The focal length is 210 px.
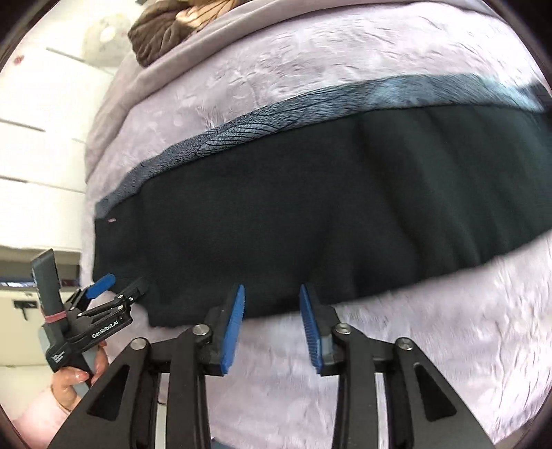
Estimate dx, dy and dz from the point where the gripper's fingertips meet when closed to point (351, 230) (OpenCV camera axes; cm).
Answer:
(5.9, -4.0, 2.3)

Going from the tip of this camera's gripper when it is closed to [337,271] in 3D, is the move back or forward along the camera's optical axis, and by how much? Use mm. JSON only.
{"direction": "forward", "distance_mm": 28}

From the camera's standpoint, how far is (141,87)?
1.100 ft

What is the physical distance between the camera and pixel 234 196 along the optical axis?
19.4cm

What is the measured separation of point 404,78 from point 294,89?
12.0cm

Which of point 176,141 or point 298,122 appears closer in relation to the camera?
point 298,122

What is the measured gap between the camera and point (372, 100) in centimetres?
15.0

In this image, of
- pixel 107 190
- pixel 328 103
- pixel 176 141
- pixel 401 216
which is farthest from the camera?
pixel 107 190

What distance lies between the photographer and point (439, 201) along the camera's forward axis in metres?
0.122

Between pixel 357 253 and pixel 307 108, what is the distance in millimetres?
144

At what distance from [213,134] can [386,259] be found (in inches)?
8.58

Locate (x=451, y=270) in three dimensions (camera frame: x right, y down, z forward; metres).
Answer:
(0.135, 0.026, 0.115)

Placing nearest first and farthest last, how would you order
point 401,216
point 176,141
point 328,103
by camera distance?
point 401,216, point 328,103, point 176,141

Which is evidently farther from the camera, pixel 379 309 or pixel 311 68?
pixel 311 68

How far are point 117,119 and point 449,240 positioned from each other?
27.43 inches

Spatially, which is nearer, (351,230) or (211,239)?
(351,230)

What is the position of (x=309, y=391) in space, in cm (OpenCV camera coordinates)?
(3.3, 13.5, 14.6)

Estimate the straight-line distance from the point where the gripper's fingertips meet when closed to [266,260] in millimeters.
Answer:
50

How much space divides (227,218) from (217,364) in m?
0.144

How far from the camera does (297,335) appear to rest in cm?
16.9

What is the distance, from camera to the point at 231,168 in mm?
201

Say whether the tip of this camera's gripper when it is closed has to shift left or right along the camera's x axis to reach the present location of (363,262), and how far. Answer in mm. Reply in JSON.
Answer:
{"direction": "right", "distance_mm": 68}

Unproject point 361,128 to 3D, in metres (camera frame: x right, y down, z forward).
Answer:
(0.077, -0.091, 0.153)

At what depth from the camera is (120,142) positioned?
15.60 inches

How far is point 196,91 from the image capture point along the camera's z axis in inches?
11.01

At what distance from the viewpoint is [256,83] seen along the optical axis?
220 millimetres

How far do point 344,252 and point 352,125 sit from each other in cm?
11.0
